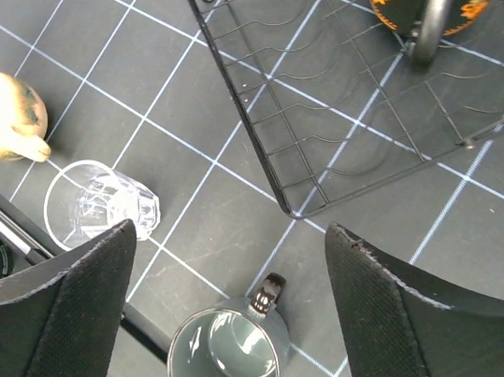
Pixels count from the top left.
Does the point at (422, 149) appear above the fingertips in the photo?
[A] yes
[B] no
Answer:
[A]
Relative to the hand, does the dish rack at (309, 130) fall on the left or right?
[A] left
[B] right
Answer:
[B]
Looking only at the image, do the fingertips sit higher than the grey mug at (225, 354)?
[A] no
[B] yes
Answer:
[B]
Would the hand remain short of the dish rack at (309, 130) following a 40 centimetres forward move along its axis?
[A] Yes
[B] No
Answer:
[B]
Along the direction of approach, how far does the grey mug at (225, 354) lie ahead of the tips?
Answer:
2.1 centimetres
